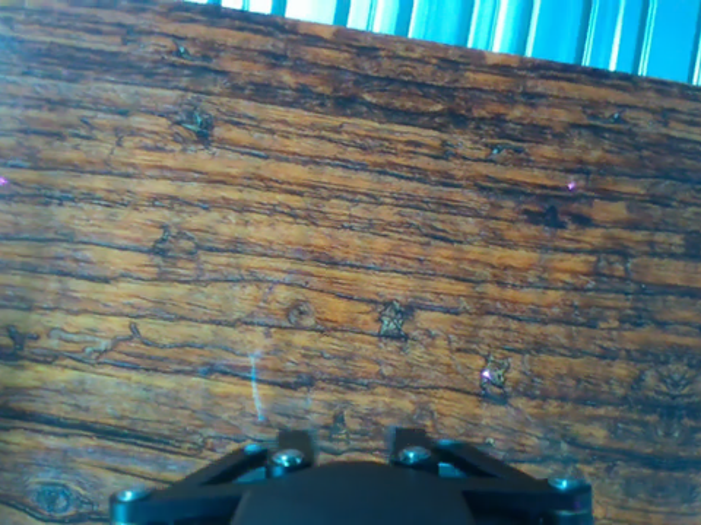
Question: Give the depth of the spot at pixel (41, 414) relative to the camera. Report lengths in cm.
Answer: Approx. 41.4 centimetres.

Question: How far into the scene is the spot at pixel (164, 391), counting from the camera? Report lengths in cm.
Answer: Approx. 42.0 centimetres.

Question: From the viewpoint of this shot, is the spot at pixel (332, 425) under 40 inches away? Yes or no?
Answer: Yes.

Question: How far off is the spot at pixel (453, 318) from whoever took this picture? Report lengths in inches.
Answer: Approx. 17.1 inches.

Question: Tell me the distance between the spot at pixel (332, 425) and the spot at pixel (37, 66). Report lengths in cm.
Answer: Approx. 29.1 centimetres.

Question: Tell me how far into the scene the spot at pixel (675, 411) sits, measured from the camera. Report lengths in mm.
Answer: Approx. 446 millimetres.

